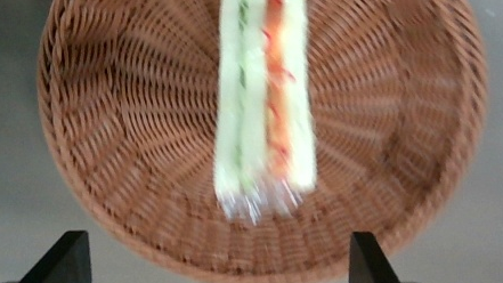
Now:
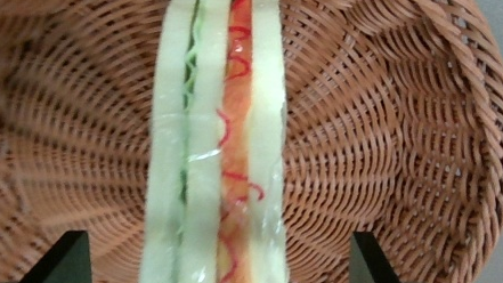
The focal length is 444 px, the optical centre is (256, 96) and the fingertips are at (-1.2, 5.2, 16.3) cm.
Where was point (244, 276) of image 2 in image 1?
[283, 124]
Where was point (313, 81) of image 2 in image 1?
[331, 23]
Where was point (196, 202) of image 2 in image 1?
[251, 84]
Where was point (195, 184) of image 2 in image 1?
[250, 73]
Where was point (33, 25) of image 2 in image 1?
out of view
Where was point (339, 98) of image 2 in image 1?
[351, 35]
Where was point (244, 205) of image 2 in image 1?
[282, 84]
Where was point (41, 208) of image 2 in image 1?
[141, 134]
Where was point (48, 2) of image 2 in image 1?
out of view
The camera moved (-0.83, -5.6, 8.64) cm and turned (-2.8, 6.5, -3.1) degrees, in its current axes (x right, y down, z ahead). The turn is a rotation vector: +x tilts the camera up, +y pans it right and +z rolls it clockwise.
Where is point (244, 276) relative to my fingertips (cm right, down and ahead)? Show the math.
In image 1: (283, 124)
Lens distortion: small
With the camera's turn undone = (283, 124) rotated by (2.8, -6.5, 3.1) degrees = (232, 102)
Disparity in y = 102 - 276 = -174 px
Pixels from centre = 102 - 96 = 6 px
Depth = (focal length · move down - pixels from centre · move ahead) / disparity = (444 · (-5.6) - 6 · 8.64) / (-174) = (-2486.4 - 51.84) / (-174) = -2538.24 / (-174) = 14.6 cm
Right of the camera = (x - centre x) · depth / focal length = (244 - 256) · 14.6 / 444 = -0.4 cm
Down from the camera = (y - centre y) · depth / focal length = (276 - 96) · 14.6 / 444 = 5.9 cm
Offset = (right, down, depth) - fingertips = (-0.4, 5.9, 14.6) - (-1.2, 5.2, 16.3) = (0.8, 0.7, -1.7) cm
Between the fingers? yes
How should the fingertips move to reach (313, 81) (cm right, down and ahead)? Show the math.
In image 1: (331, 23)
Lens distortion: small
With the camera's turn undone = (331, 23) rotated by (2.8, -6.5, 3.1) degrees = (285, 4)
Disparity in y = 4 - 81 = -77 px
Pixels from centre = 4 - 96 = -92 px
Depth = (focal length · move down - pixels from centre · move ahead) / disparity = (444 · (-5.6) - (-92) · 8.64) / (-77) = (-2486.4 - (-794.88)) / (-77) = -1691.52 / (-77) = 22.0 cm
Right of the camera = (x - centre x) · depth / focal length = (313 - 256) · 22.0 / 444 = 2.8 cm
Down from the camera = (y - centre y) · depth / focal length = (81 - 96) · 22.0 / 444 = -0.7 cm
Offset = (right, down, depth) - fingertips = (2.8, -0.7, 22.0) - (-1.2, 5.2, 16.3) = (4.0, -5.9, 5.7) cm
Between the fingers? no
